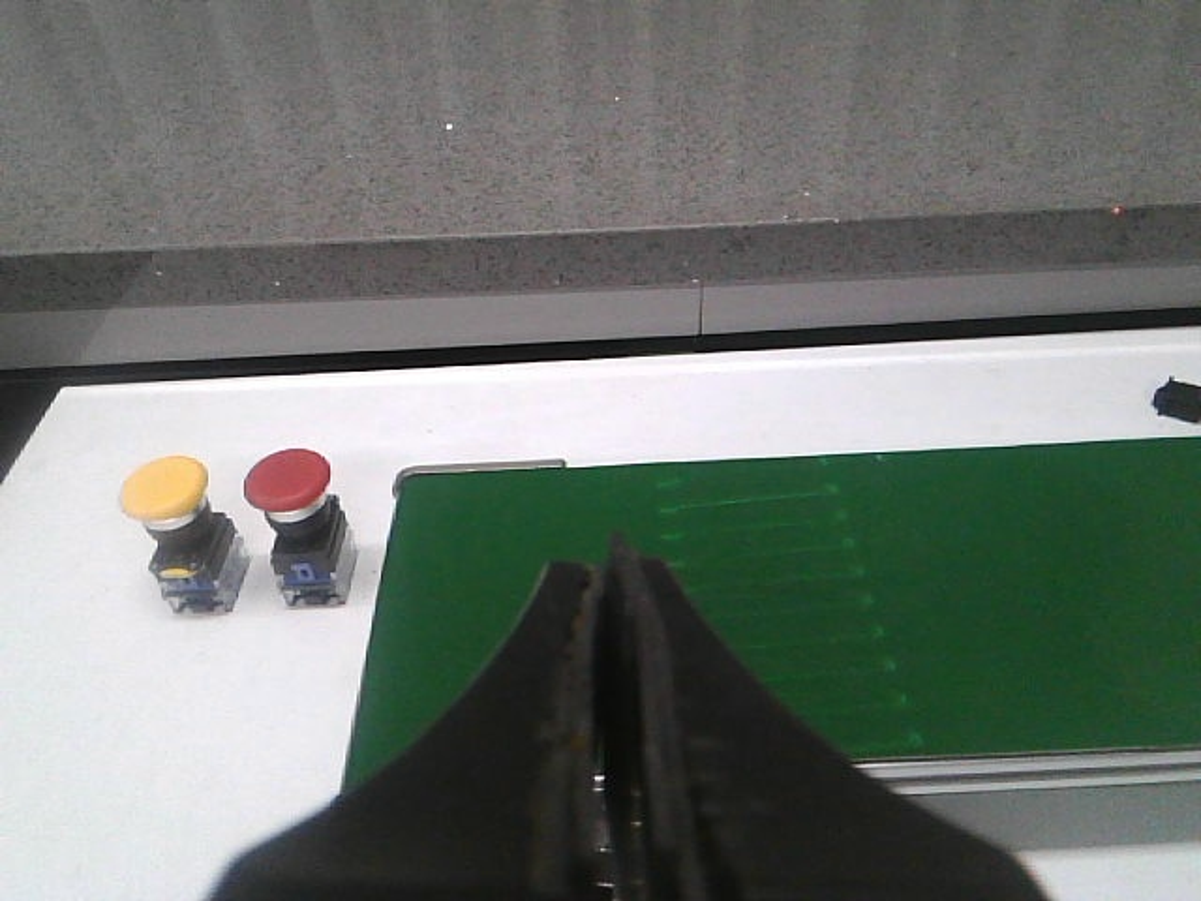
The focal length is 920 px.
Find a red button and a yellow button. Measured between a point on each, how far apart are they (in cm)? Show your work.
Red button: pixel (289, 479), depth: about 41.9 cm
Yellow button: pixel (169, 487), depth: about 41.8 cm
Difference in the image plane: about 5.3 cm
Depth difference = 41.9 - 41.8 = 0.1 cm
Straight-line distance = sqrt(difference in the image plane^2 + depth difference^2) = sqrt(5.3^2 + 0.1^2) = 5.3 cm
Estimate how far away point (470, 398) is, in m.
0.58
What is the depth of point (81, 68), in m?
0.75
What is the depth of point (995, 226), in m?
0.54
